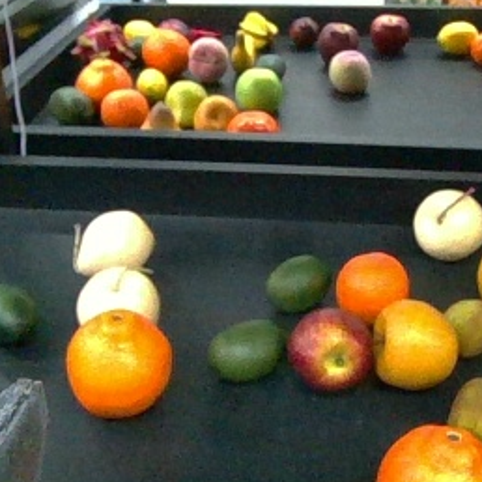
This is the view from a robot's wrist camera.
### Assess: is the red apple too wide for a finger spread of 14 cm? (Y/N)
N

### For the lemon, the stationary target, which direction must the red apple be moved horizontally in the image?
right

